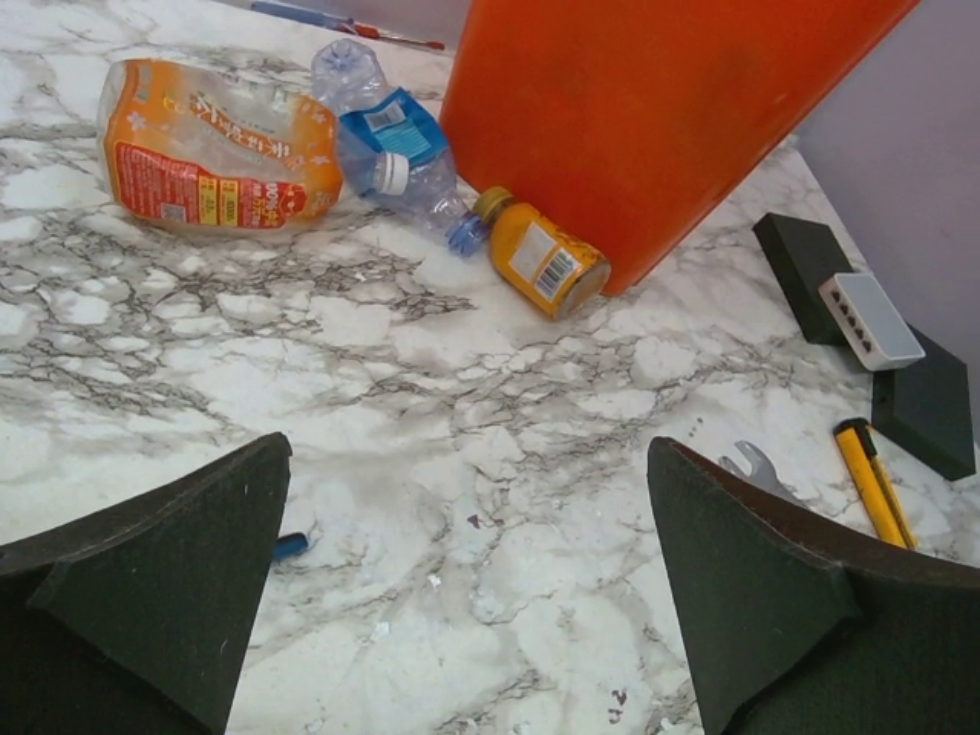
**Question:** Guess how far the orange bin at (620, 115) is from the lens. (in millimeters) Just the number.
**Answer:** 418

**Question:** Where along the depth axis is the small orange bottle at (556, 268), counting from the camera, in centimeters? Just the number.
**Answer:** 44.9

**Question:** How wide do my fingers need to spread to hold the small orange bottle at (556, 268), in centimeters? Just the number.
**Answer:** 5.6

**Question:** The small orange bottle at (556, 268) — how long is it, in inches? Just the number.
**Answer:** 4.1

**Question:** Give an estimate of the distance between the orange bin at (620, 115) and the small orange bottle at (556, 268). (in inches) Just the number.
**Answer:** 4.5

